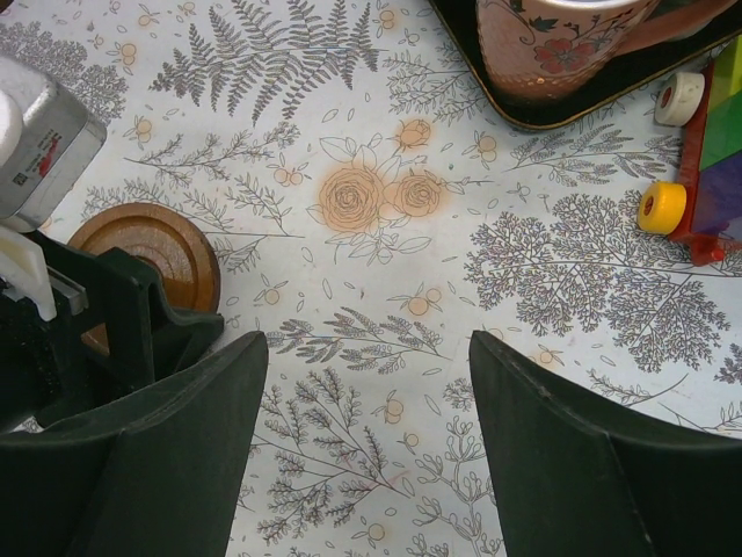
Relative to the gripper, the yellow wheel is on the right.
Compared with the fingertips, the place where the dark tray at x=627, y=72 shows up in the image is higher.
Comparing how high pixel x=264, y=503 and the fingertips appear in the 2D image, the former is lower.
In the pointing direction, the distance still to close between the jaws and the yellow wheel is 10.1 cm.
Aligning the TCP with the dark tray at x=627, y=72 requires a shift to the right.
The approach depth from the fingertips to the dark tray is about 16.4 cm.
